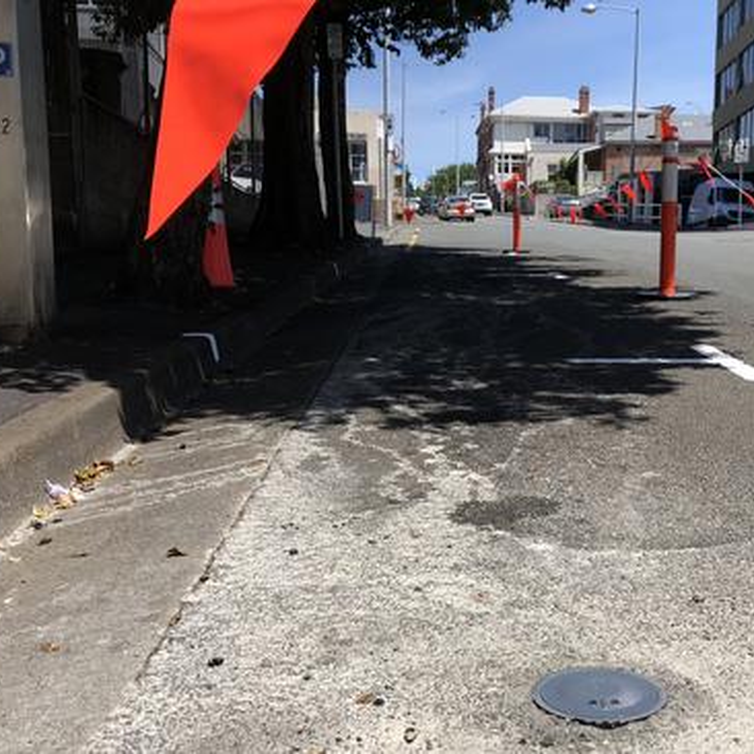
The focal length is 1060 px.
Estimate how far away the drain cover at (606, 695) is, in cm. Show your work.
Edge pixels: (532, 695), (665, 695)
True span: about 34.6 cm
Apparent span = 665 - 532 = 133 px
Depth = focal length * true span / apparent span = 1060 * 34.6 / 133 = 275.8 cm
